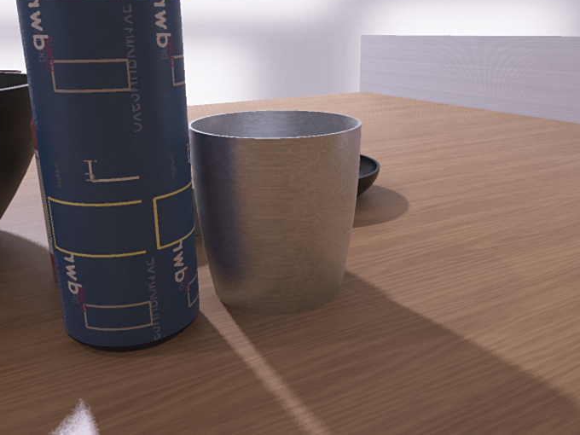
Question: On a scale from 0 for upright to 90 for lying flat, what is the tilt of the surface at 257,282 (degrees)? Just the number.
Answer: 9

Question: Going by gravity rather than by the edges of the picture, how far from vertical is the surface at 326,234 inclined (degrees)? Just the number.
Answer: 5

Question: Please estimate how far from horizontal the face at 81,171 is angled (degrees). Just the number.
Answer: 90

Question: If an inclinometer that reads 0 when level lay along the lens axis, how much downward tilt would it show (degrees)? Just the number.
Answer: 19

